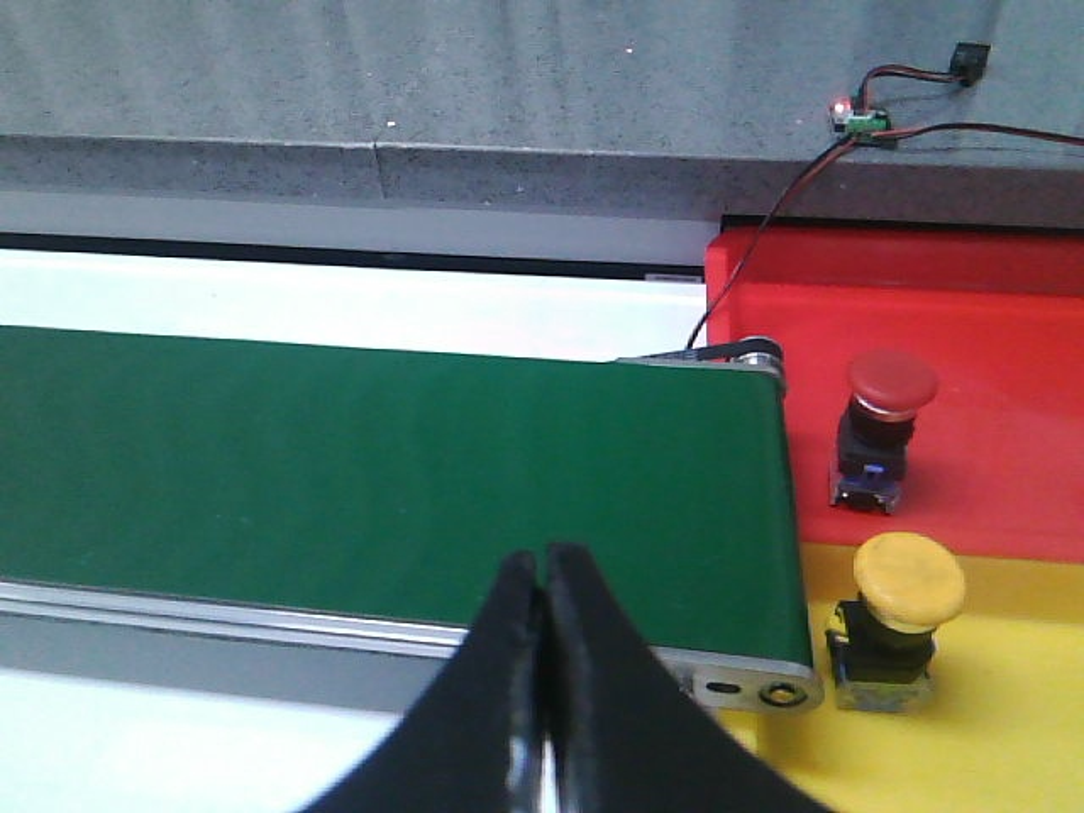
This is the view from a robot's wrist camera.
Please state how far the red button at (893, 381) has to travel left/right, up/down and forward/back, in directions relative to the camera, to get to the red tray at (979, 304).

Right 4.8 inches, up 2.0 inches, forward 6.3 inches.

Is the yellow button at (908, 576) narrower than a width of 2.7 inches?

Yes.

The yellow button at (908, 576) is where the red tray at (979, 304) needs to go. Does it have to move closer to the camera or farther from the camera?

Closer.

For horizontal centring in the photo, must the yellow button at (908, 576) travel left or right?

Left.

